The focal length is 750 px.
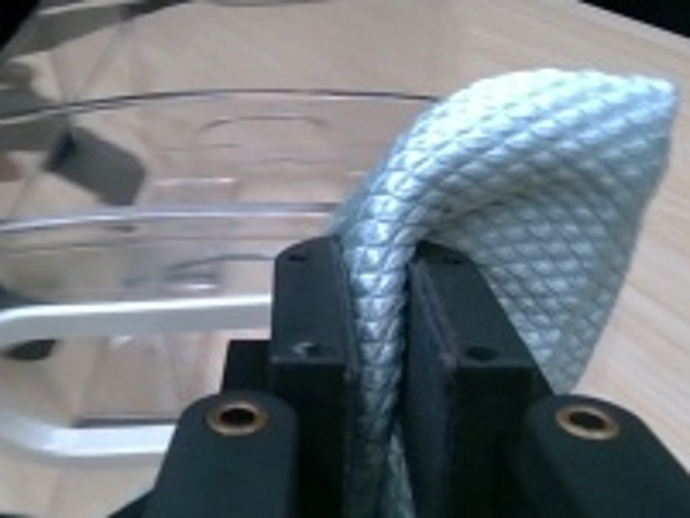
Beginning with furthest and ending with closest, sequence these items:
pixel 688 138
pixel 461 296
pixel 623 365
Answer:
pixel 688 138 > pixel 623 365 > pixel 461 296

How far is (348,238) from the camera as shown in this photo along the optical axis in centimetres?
9.9

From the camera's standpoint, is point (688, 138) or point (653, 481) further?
point (688, 138)

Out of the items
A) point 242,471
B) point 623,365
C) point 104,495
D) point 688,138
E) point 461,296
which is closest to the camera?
point 242,471

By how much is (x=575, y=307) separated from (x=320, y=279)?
0.041 meters

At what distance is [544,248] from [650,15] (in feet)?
5.522

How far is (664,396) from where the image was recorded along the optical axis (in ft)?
0.906

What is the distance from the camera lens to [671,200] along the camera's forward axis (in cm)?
36.8

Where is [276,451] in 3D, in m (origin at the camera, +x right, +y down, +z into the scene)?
(-0.006, 0.016, 0.064)

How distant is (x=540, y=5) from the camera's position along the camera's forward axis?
56.0 centimetres

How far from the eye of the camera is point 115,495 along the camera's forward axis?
9.66 inches

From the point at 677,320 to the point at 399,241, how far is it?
0.245m

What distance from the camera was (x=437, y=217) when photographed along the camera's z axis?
9.9cm

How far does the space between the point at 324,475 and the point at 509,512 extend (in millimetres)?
19

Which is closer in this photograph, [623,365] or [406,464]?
[406,464]

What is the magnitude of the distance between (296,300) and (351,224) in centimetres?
1.8

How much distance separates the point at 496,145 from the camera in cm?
9.3

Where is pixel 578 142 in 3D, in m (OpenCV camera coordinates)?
(0.029, -0.014, 0.094)

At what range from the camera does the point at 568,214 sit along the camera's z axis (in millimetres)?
101

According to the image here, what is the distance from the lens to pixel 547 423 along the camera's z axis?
0.068 m

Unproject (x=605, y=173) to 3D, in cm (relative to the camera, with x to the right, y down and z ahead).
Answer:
(3.3, -1.1, 9.7)

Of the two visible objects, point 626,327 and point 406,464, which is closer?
point 406,464
